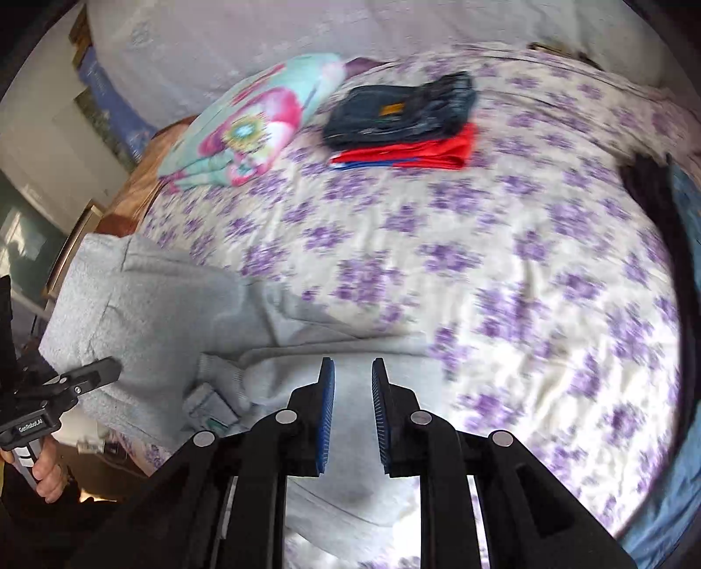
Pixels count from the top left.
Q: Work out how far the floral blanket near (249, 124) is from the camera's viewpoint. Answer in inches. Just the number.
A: 16.3
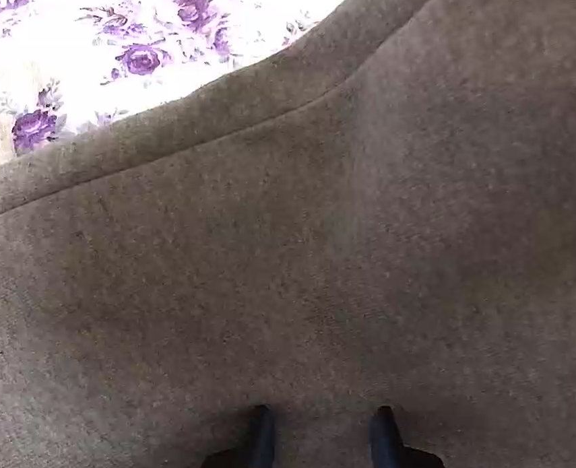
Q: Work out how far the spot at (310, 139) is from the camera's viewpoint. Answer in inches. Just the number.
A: 4.9
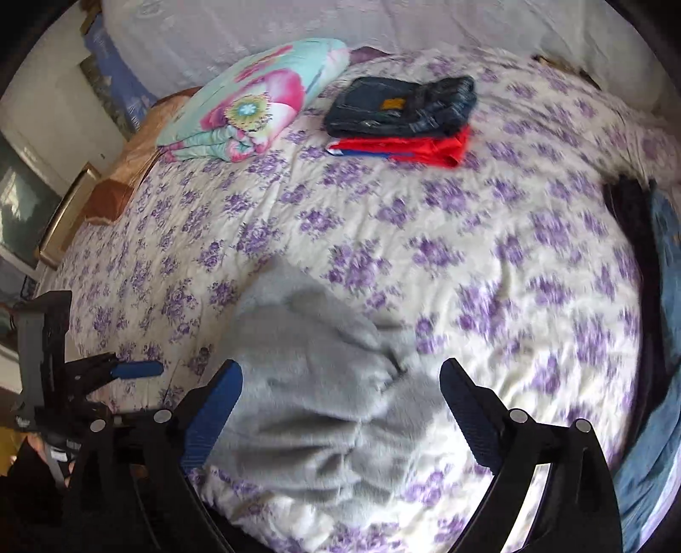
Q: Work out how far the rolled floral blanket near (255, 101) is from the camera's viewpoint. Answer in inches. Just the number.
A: 15.3
